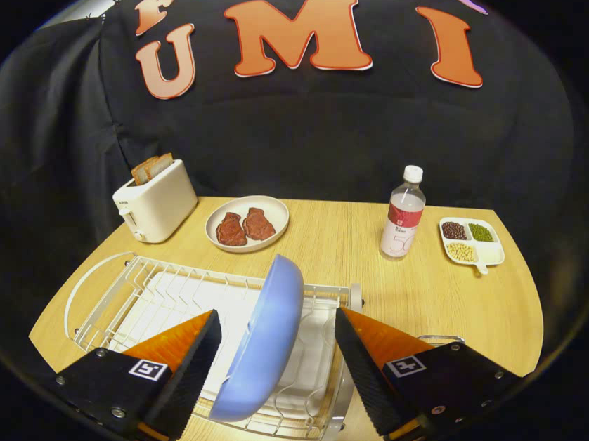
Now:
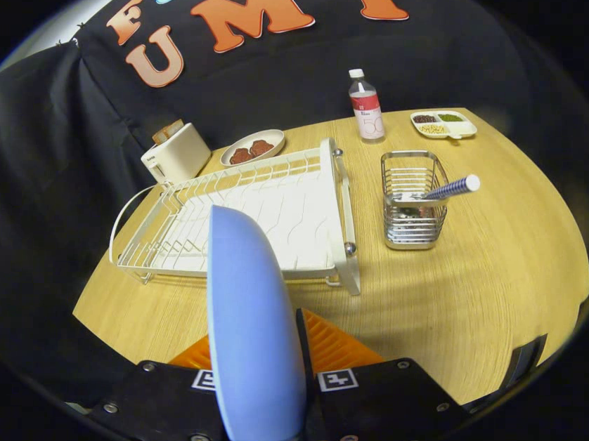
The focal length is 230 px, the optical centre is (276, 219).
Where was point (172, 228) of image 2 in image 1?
[132, 310]
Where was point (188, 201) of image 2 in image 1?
[157, 275]
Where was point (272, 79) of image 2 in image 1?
[294, 129]
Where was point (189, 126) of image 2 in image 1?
[178, 164]
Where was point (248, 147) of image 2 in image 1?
[242, 214]
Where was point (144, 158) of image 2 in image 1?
[117, 197]
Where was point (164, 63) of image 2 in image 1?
[173, 71]
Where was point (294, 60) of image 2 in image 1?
[329, 111]
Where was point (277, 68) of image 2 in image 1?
[305, 116]
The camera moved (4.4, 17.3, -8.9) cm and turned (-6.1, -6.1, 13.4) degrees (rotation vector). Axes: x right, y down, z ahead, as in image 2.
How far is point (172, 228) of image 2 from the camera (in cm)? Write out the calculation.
Same point in image 1: (132, 310)
Lens distortion: too large to triangulate
Depth ~ 46.3 cm
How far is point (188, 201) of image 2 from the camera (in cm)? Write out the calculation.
Same point in image 1: (157, 275)
Lens distortion: too large to triangulate
Depth ~ 52.5 cm
